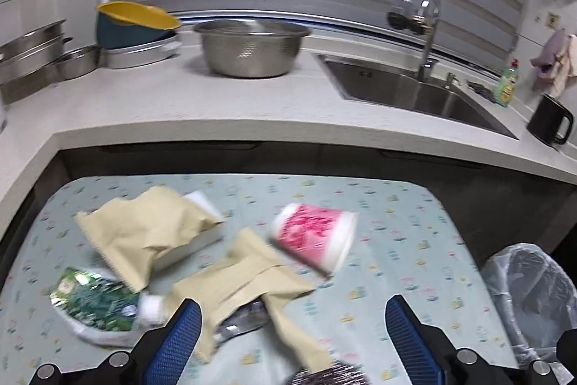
On which side should I place a label so it sits over the tan paper bag seen at (131,233), left or right? Left.
Of right or left, which half of the picture contains the tan paper bag seen at (131,233)? Left.
